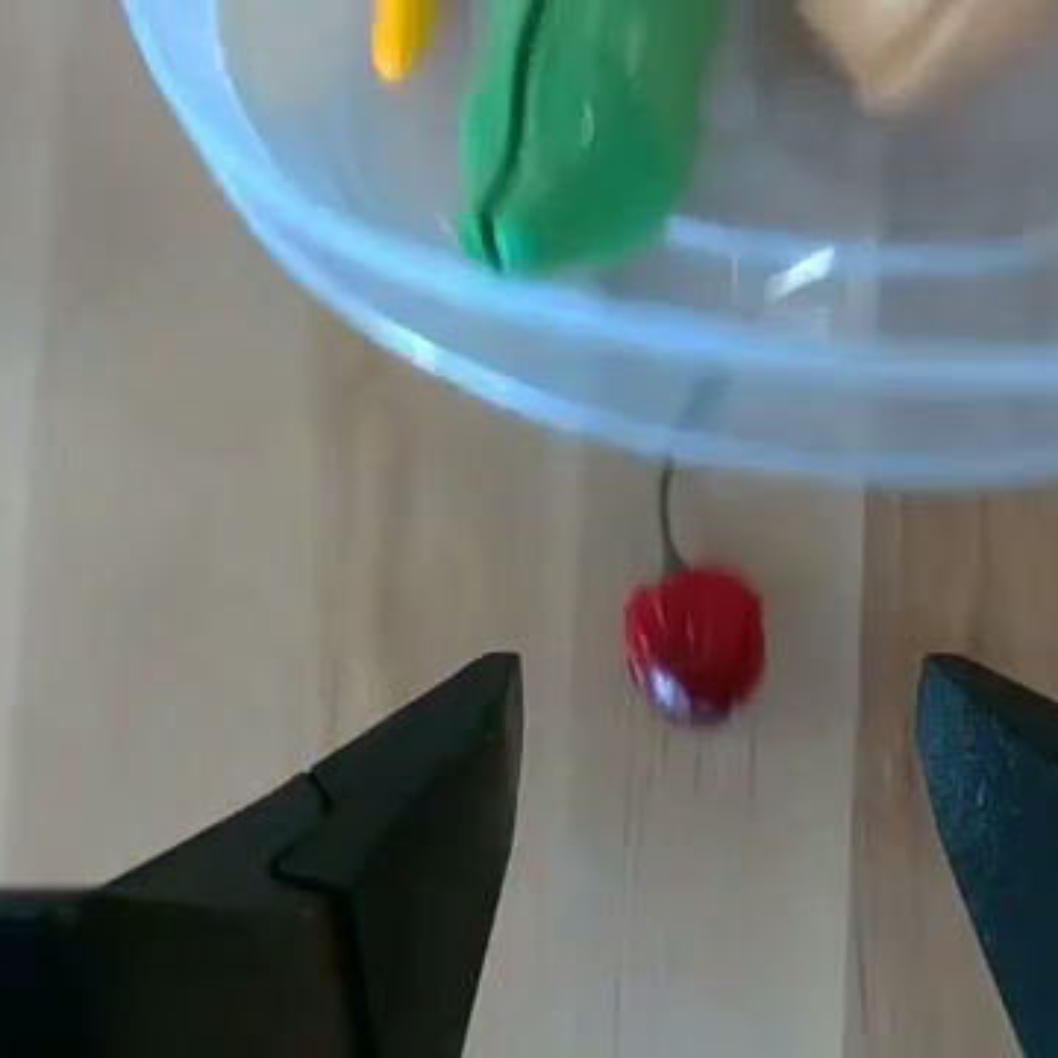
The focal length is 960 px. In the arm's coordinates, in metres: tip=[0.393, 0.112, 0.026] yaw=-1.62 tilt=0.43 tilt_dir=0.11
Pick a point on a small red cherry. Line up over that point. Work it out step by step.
Small red cherry: pixel (692, 639)
Where the gripper would land: (739, 686)
Offset right in the image ~ -0.006 m
Offset up in the image ~ 0.006 m
Image right, in the arm's axes = (cos(yaw), sin(yaw)) = (cos(-1.62), sin(-1.62)) = (-0.049, -0.999)
Image up, in the arm's axes = (-sin(yaw), cos(yaw)) = (0.999, -0.049)
Move = offset right * image right + offset up * image up = -0.006 * (-0.049, -0.999) + 0.006 * (0.999, -0.049) = (0.006, 0.006) m
New position = tip + move = (0.393, 0.112) + (0.006, 0.006) = (0.399, 0.118) m
Distance to move = sqrt(0.006**2 + 0.006**2) = 0.008 m
Lined up before moving (within 0.02 m)? 0.008 < 0.02, so yes
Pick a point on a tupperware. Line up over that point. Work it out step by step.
Tupperware: pixel (941, 351)
Where the gripper would land: (739, 686)
Offset right in the image ~ 0.032 m
Offset up in the image ~ 0.050 m
Image right, in the arm's axes = (cos(yaw), sin(yaw)) = (cos(-1.62), sin(-1.62)) = (-0.049, -0.999)
Image up, in the arm's axes = (-sin(yaw), cos(yaw)) = (0.999, -0.049)
Move = offset right * image right + offset up * image up = 0.032 * (-0.049, -0.999) + 0.050 * (0.999, -0.049) = (0.048, -0.034) m
New position = tip + move = (0.393, 0.112) + (0.048, -0.034) = (0.441, 0.078) m
Distance to move = sqrt(0.048**2 + (-0.034)**2) = 0.059 m
Lined up before moving (within 0.02 m)? 0.059 >= 0.02, so no
